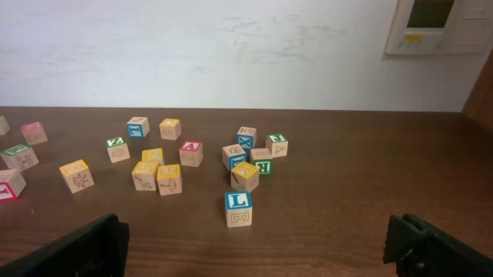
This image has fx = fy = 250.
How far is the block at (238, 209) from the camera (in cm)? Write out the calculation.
Real span ≈ 4.2 cm
Endpoints: (237, 191), (240, 226)
Span in the image = √((240 − 237)² + (226 − 191)²) = 35 px
Distance from the camera = focal length × real span ÷ span in the image = 250 × 4.2 ÷ 35 = 30.0 cm
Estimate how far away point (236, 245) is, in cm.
28.4
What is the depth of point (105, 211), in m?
0.326
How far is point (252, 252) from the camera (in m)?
0.277
